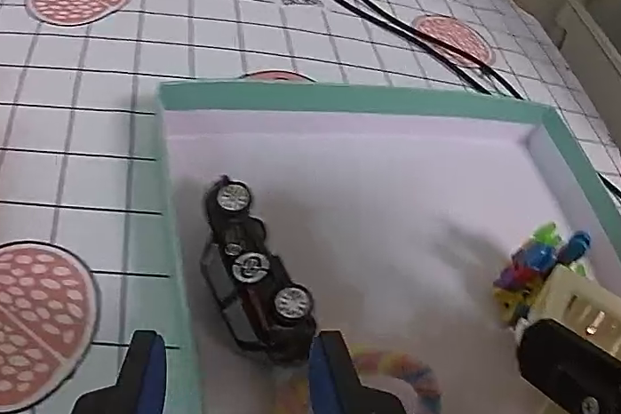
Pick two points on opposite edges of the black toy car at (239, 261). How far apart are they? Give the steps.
Physical span ~ 6.3 cm
Endpoints: (204, 199), (297, 361)
Span in the image = sqrt((297 - 204)**2 + (361 - 199)**2) = 187 px
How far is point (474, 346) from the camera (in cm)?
20.2
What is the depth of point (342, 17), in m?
0.339
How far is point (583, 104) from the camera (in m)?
0.347
